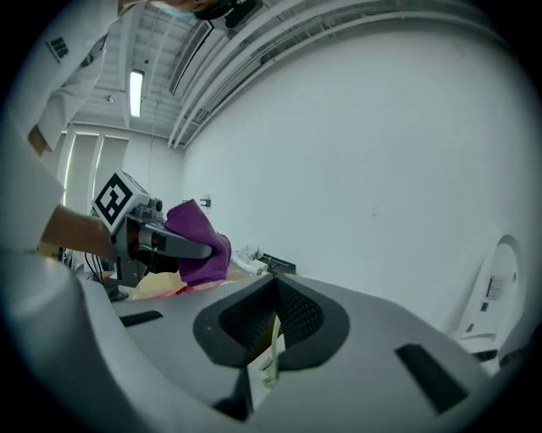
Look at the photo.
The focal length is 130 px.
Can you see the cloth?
yes
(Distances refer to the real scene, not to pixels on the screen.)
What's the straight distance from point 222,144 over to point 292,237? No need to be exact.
140 cm
